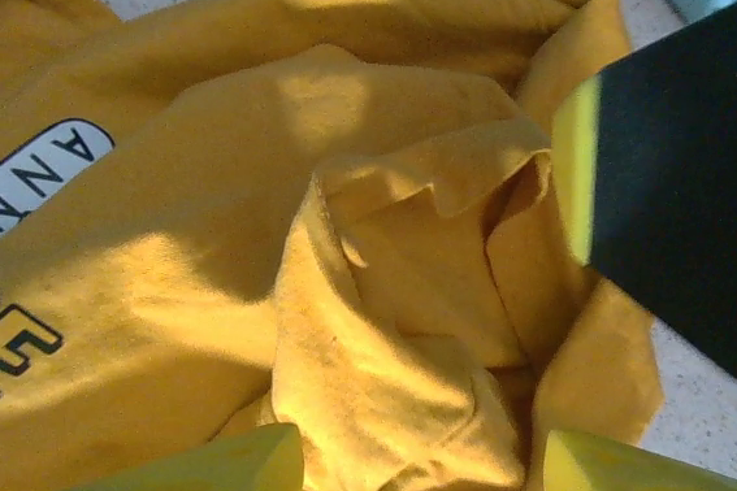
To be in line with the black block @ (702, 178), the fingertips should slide 4.0 cm right.
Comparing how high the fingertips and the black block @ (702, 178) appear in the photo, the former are lower.
